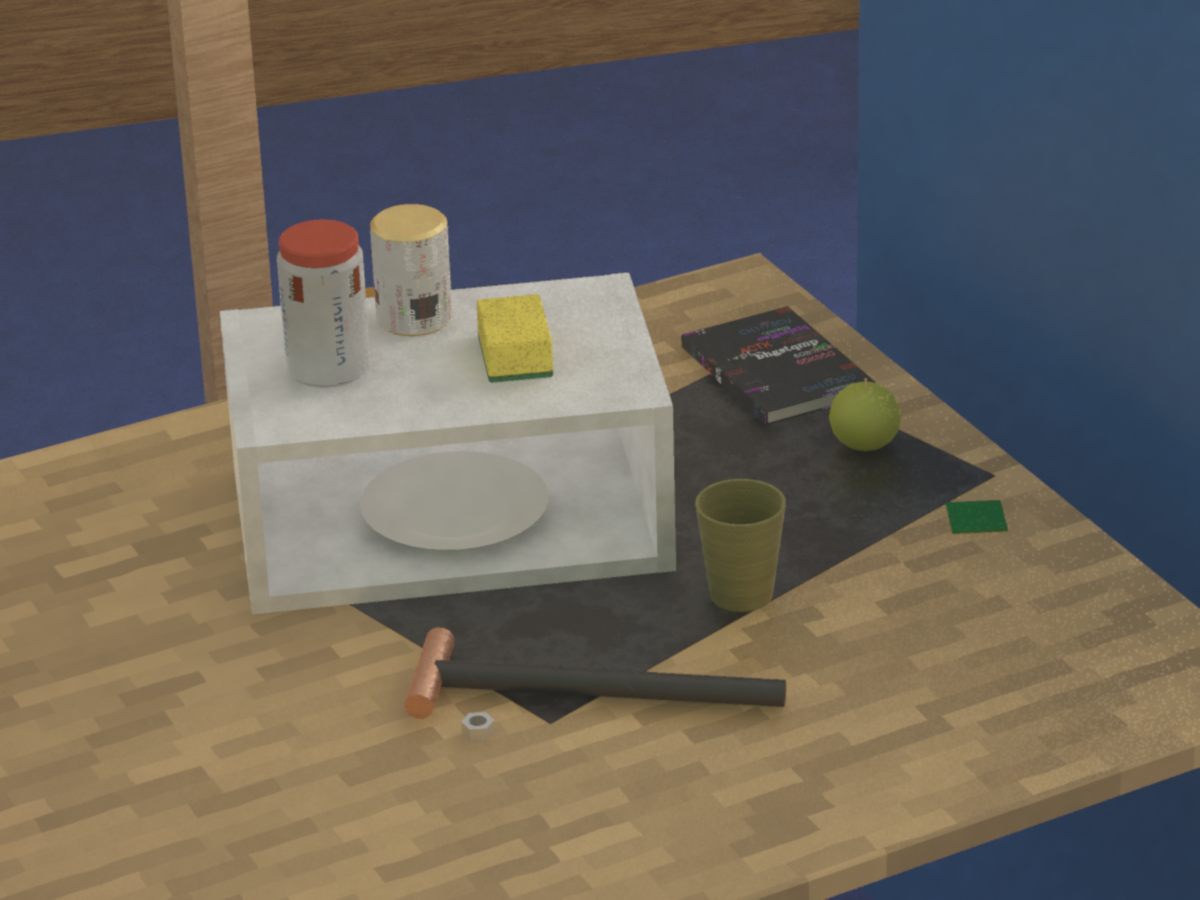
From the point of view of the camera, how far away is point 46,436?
5.655m

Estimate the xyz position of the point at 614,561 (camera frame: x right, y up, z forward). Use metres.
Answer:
(0.014, -0.107, 3.547)

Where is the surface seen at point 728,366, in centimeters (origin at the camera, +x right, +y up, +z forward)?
(13.4, 8.7, 387.1)

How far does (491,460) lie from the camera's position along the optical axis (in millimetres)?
3688

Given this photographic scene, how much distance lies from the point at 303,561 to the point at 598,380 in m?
0.336

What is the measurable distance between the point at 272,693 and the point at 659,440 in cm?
43.4

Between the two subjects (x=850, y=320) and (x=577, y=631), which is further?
(x=850, y=320)

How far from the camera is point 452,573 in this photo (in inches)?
139.21

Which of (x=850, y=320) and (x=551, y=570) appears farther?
(x=850, y=320)

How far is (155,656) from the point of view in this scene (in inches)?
136.30

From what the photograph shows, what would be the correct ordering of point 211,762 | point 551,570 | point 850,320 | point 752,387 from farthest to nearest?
1. point 850,320
2. point 752,387
3. point 551,570
4. point 211,762

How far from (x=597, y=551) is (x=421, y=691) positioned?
291mm

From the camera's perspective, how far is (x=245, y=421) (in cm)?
346.5

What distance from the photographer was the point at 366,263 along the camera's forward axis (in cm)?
611.4

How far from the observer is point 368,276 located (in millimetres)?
6074

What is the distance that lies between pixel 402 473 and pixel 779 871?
0.711 m

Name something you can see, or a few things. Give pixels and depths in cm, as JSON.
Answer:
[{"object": "book", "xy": [774, 363], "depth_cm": 387.4}, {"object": "cup", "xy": [740, 541], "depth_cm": 344.5}]

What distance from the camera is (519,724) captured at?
3.350 m
